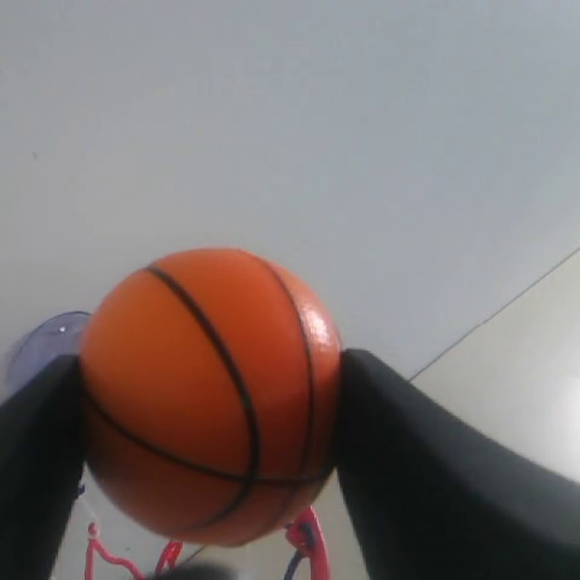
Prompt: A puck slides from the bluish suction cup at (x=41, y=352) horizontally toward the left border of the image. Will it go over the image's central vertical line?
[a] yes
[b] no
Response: [b] no

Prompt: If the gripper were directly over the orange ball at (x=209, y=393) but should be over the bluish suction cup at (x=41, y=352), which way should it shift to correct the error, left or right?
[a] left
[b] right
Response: [a] left

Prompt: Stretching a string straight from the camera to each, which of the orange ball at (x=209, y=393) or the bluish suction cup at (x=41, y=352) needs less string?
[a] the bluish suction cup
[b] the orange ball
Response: [b] the orange ball

